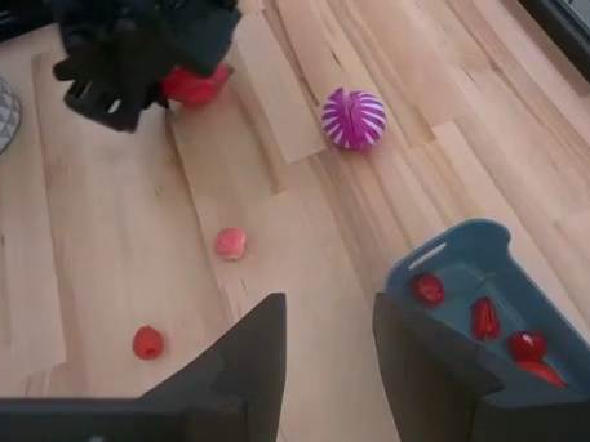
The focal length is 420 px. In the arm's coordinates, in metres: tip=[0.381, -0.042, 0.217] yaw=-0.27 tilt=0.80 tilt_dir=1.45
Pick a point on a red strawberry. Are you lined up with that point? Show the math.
Red strawberry: at (149, 336)
Where the gripper would land if it went straight down: (358, 382)
Offset right in the picture ~ -0.162 m
Offset up in the picture ~ 0.035 m
Picture right, in the arm's axes = (cos(yaw), sin(yaw)) = (cos(-0.27), sin(-0.27)) = (0.964, -0.267)
Picture up, in the arm's axes = (-sin(yaw), cos(yaw)) = (0.267, 0.964)
Move = offset right * picture right + offset up * picture up = -0.162 * (0.964, -0.267) + 0.035 * (0.267, 0.964) = (-0.147, 0.077) m
Target = tip + move = (0.381, -0.042) + (-0.147, 0.077) = (0.234, 0.035) m
Length of the move = sqrt((-0.147)**2 + 0.077**2) = 0.166 m
Lined up (within 0.02 m)? 0.166 >= 0.02, so no
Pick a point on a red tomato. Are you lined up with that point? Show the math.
Red tomato: at (527, 342)
Where the gripper would land if it went straight down: (358, 382)
Offset right in the picture ~ 0.120 m
Offset up in the picture ~ 0.024 m
Picture right, in the arm's axes = (cos(yaw), sin(yaw)) = (cos(-0.27), sin(-0.27)) = (0.964, -0.267)
Picture up, in the arm's axes = (-sin(yaw), cos(yaw)) = (0.267, 0.964)
Move = offset right * picture right + offset up * picture up = 0.120 * (0.964, -0.267) + 0.024 * (0.267, 0.964) = (0.122, -0.009) m
Target = tip + move = (0.381, -0.042) + (0.122, -0.009) = (0.503, -0.051) m
Length of the move = sqrt(0.122**2 + (-0.009)**2) = 0.122 m
Lined up (within 0.02 m)? 0.122 >= 0.02, so no
